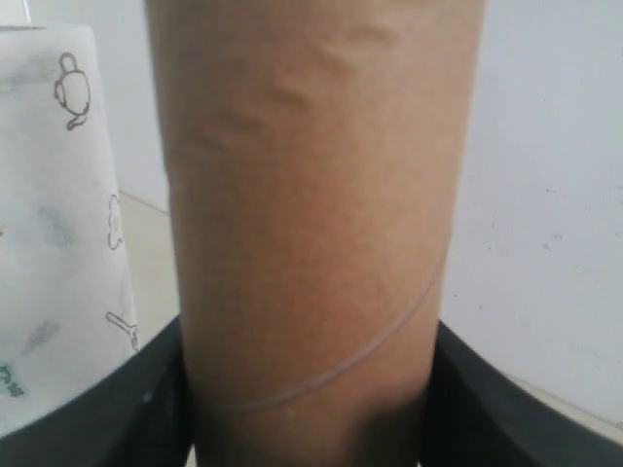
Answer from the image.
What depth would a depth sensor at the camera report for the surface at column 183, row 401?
9cm
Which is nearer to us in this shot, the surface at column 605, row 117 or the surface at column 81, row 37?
The surface at column 81, row 37
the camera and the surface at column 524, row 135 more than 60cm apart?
No
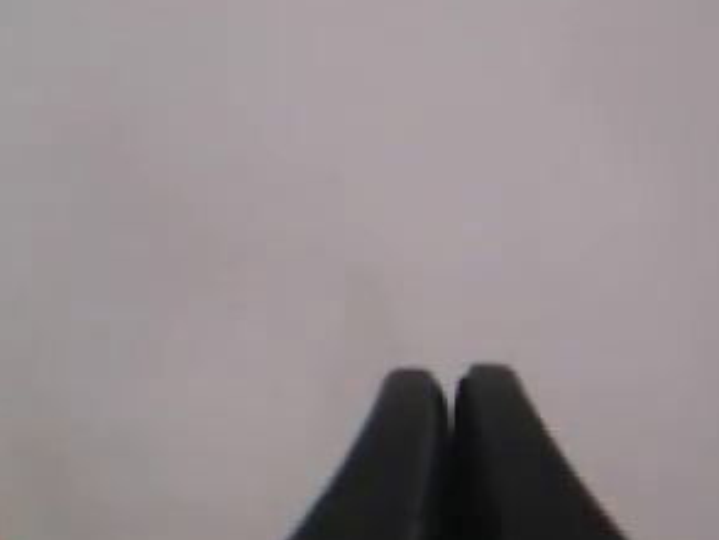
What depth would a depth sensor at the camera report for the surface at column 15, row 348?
66cm
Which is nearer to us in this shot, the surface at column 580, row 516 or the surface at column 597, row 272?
The surface at column 580, row 516
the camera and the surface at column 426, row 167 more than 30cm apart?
Yes
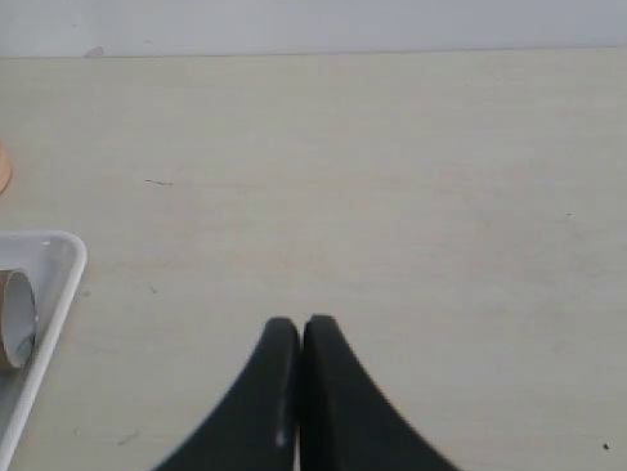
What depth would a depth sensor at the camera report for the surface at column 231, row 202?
46cm
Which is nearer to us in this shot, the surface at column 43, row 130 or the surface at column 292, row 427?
The surface at column 292, row 427
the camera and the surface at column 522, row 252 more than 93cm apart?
No
